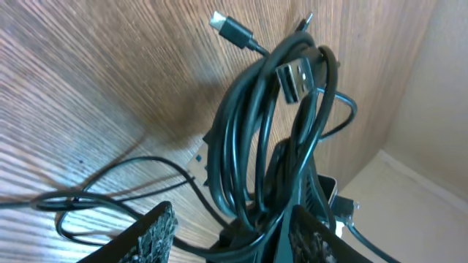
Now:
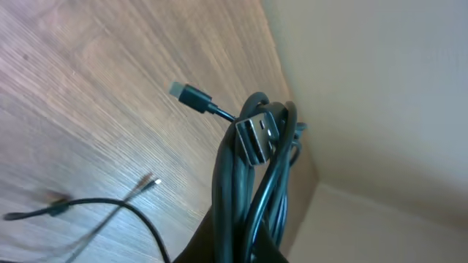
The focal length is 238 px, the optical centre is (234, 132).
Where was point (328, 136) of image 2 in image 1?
[452, 85]
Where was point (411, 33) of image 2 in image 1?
out of view
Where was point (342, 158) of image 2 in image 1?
[448, 124]
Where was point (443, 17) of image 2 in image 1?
out of view
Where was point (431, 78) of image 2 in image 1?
out of view
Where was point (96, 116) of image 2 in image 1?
out of view
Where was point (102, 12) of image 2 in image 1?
out of view
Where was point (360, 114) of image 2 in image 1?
out of view
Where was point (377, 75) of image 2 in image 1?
out of view
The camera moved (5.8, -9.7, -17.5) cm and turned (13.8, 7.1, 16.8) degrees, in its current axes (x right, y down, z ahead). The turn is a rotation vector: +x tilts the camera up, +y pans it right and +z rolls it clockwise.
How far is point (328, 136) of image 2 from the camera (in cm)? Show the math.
In image 1: (452, 85)
Lens distortion: small
Without the rotation = (452, 85) rotated by (-13.8, -7.1, -16.8) degrees = (384, 95)
Shift in x = 384 - 328 = 56 px
Pixels from centre = 384 - 234 = 150 px
Depth = (focal length × move right - pixels from centre × move ahead) / shift = (238 × 5.8 - 150 × (-17.5)) / 56 = (1380.4 - (-2625)) / 56 = 4005.4 / 56 = 71.5 cm
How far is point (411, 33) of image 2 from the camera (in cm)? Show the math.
In image 1: out of view, so can't triangulate
Depth by eye ≈ 37.7 cm
